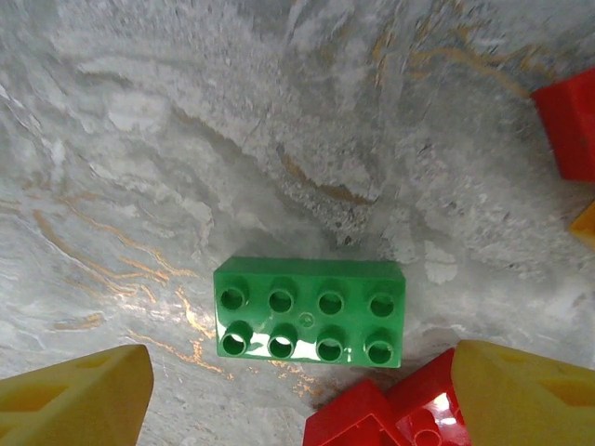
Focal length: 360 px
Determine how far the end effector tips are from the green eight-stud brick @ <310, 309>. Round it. 3 cm
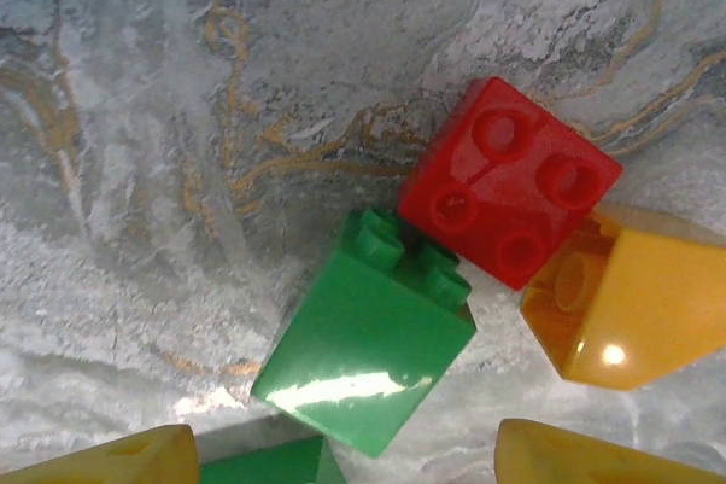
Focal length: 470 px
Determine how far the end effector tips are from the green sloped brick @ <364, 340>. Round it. 2 cm
